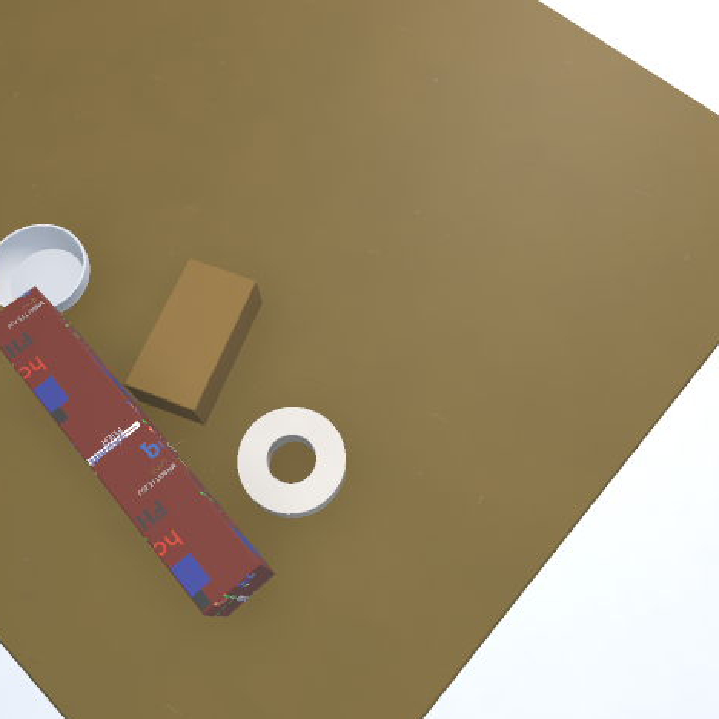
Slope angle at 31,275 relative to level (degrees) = 0 deg
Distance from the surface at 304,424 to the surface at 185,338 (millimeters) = 97 millimetres
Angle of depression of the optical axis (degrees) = 69 deg
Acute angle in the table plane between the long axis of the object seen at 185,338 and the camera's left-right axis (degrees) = 69 deg
